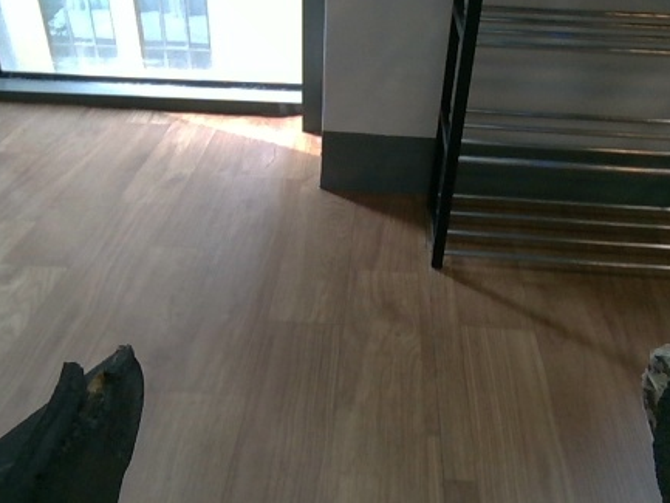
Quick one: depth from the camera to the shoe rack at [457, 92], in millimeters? 864 mm
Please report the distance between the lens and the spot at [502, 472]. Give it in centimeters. 66.6 cm
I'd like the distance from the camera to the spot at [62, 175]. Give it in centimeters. 121.9 cm
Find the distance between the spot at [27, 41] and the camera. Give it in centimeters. 161.8 cm
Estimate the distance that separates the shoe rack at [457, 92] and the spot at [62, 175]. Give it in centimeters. 80.1 cm
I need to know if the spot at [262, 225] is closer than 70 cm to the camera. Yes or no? no
